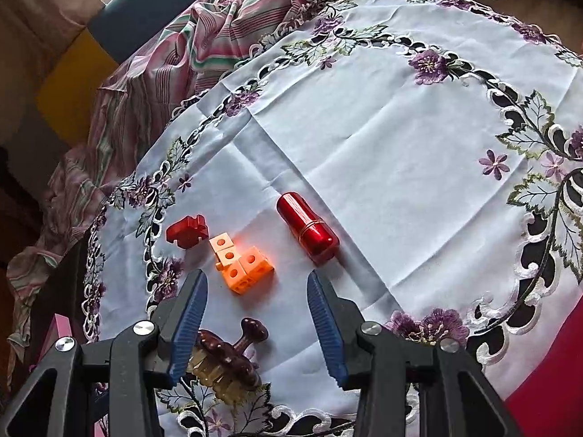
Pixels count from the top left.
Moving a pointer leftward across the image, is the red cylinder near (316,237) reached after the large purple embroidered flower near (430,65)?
Yes.
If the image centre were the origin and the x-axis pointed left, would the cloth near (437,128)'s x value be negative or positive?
Negative.
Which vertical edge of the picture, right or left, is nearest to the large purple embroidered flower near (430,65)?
Right.
